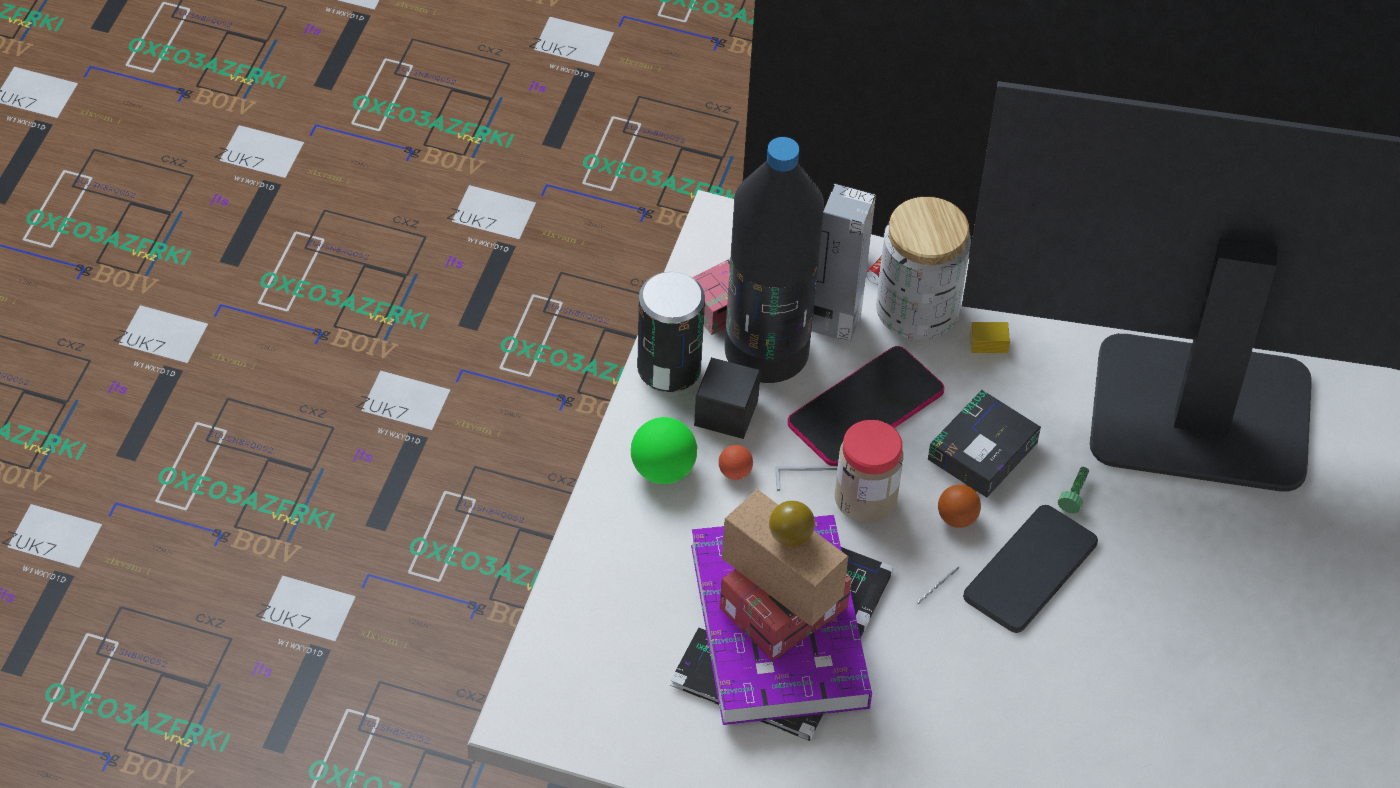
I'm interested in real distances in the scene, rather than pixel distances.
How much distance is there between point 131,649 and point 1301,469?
1.591 m

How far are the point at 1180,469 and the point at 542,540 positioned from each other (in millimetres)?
1187

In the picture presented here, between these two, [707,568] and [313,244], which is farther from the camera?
[313,244]

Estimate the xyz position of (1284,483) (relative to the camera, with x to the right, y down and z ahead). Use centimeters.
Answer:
(58.7, 9.0, 305.8)

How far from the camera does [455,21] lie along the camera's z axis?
458.9cm

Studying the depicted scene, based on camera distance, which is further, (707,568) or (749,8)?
(749,8)

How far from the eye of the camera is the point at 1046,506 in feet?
9.952

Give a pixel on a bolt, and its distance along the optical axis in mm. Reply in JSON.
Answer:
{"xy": [1072, 496], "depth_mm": 3022}

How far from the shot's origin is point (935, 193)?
11.590 ft

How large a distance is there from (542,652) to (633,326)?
1.371 meters

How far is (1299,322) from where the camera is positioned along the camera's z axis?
117.20 inches

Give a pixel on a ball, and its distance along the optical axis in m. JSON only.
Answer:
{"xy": [663, 450], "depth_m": 2.995}

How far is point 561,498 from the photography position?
4.064 metres

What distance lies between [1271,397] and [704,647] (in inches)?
26.09

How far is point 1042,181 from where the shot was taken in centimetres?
287.5

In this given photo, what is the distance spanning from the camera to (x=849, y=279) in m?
3.083

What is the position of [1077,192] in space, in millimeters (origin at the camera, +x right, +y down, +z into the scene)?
(357, -191, 2880)

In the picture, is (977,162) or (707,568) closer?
(707,568)

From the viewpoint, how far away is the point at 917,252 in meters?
3.060
